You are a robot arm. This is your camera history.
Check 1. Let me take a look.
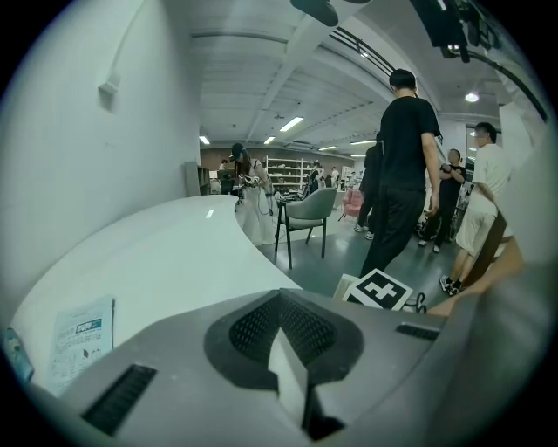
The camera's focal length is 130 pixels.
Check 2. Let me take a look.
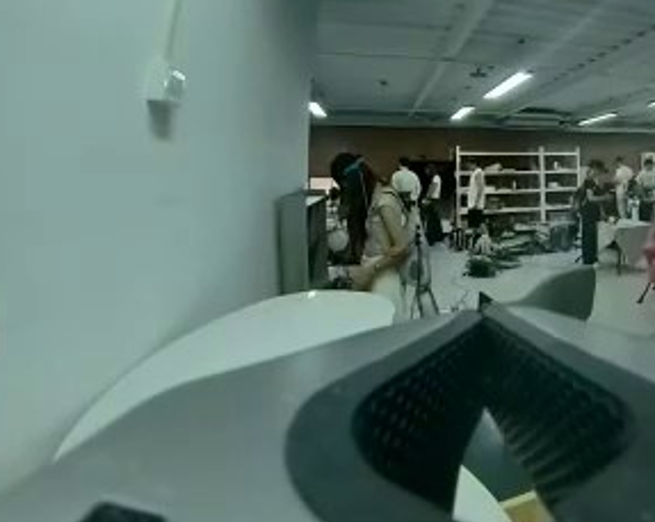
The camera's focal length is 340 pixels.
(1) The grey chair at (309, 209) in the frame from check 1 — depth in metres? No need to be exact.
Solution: 1.0 metres
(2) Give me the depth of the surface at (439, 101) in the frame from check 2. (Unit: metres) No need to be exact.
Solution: 4.3 metres
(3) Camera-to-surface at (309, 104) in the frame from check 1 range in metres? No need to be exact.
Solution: 2.4 metres
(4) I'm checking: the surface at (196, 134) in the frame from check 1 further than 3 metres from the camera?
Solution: No
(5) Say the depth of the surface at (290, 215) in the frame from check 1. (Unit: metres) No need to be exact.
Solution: 1.1 metres
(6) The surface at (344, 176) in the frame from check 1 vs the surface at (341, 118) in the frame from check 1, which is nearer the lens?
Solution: The surface at (341, 118) in the frame from check 1
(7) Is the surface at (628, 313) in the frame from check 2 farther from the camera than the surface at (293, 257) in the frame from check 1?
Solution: Yes
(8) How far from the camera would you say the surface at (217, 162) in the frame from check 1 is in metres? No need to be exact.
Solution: 4.7 metres
